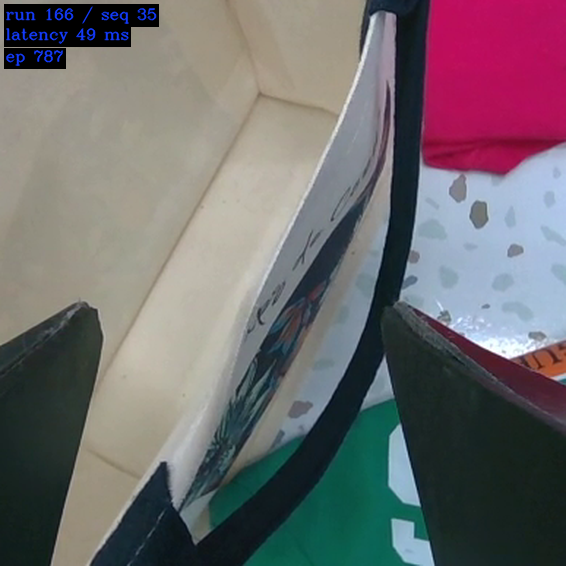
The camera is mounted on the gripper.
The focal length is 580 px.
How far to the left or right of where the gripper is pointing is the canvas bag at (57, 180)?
left 4.0 inches
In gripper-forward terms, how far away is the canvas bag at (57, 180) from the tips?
6.0 inches
